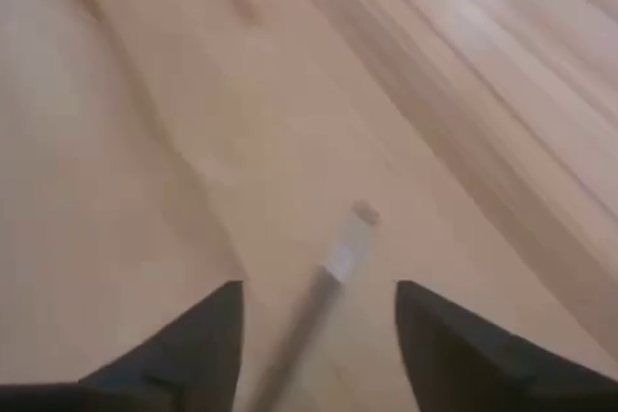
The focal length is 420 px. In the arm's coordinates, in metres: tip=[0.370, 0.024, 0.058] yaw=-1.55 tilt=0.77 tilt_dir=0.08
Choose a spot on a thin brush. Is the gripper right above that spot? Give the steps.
Thin brush: at (320, 293)
Going straight down, the gripper lands at: (318, 341)
Gap right in the picture ≈ 0.001 m
Gap up in the picture ≈ 0.021 m
Picture right, in the arm's axes = (cos(yaw), sin(yaw)) = (cos(-1.55), sin(-1.55)) = (0.021, -1.000)
Picture up, in the arm's axes = (-sin(yaw), cos(yaw)) = (1.000, 0.021)
Move = gap right · picture right + gap up · picture up = 0.001 · (0.021, -1.000) + 0.021 · (1.000, 0.021) = (0.021, -0.001) m
Target = tip + move = (0.370, 0.024) + (0.021, -0.001) = (0.391, 0.023) m
Distance to move = √(0.021² + (-0.001)²) = 0.021 m
Lined up (within 0.02 m)? 0.021 ≥ 0.02, so no
